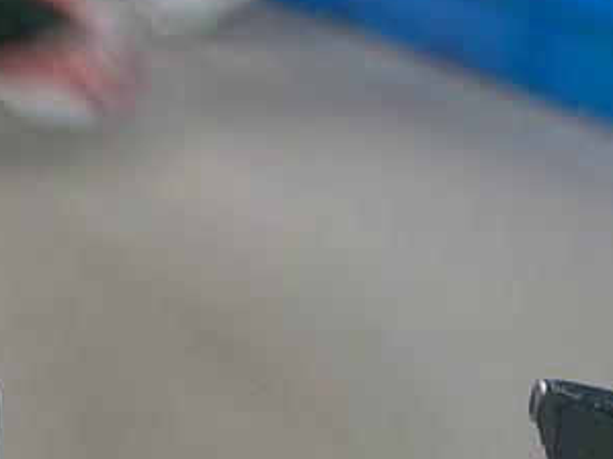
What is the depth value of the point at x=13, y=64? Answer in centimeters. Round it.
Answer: 29 centimeters
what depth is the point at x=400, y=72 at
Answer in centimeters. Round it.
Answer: 44 centimeters
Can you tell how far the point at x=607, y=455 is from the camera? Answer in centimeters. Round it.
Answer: 9 centimeters
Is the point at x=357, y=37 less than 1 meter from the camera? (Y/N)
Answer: Y
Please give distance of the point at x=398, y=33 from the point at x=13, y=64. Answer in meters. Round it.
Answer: 0.21 meters
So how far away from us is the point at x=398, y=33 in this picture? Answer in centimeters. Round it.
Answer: 42 centimeters
